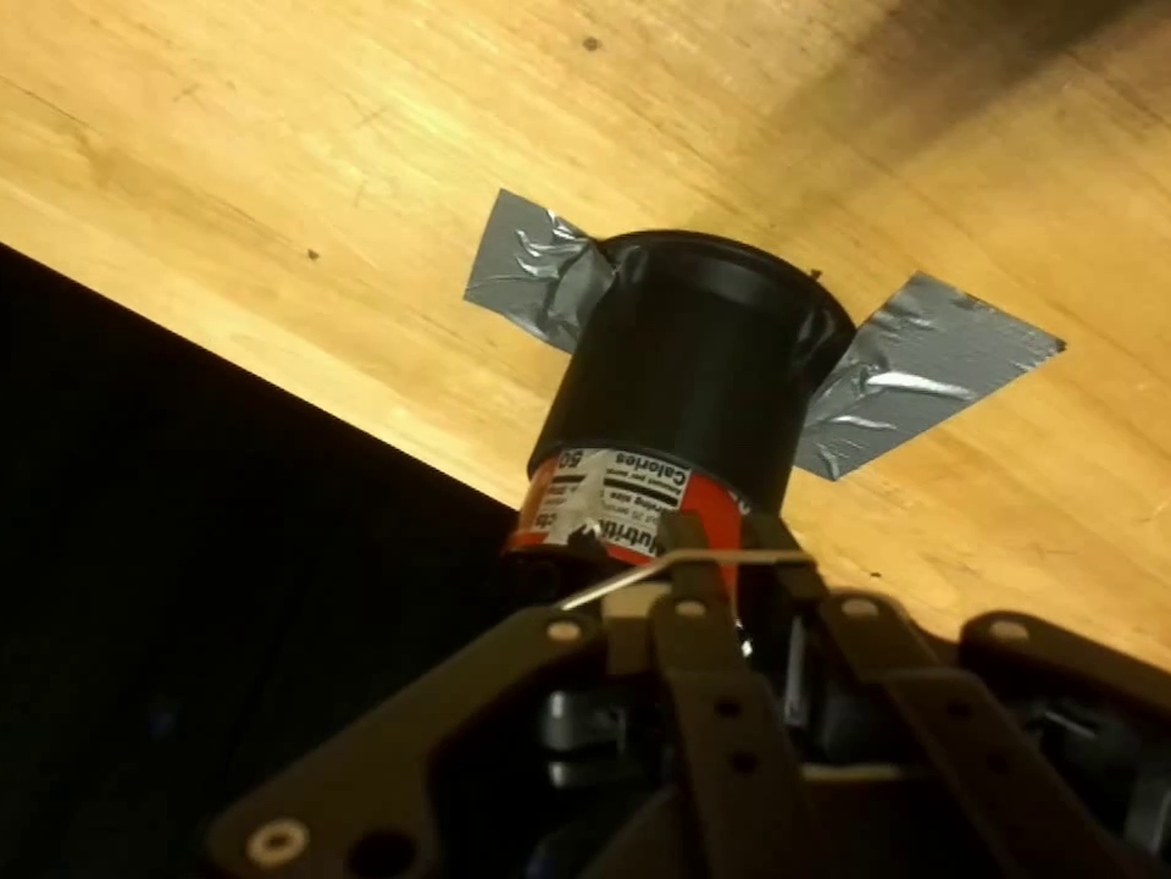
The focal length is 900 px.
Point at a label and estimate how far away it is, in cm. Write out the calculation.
Location: (603, 490)
Endpoints: (622, 559), (636, 453)
Apparent size = sqrt((636 - 622)**2 + (559 - 453)**2) = 107 px
Real size ~ 3.1 cm
Depth = focal length * real size / apparent size = 900 * 3.1 / 107 = 26.1 cm
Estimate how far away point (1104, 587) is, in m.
0.375
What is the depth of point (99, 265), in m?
0.410
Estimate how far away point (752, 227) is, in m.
0.256
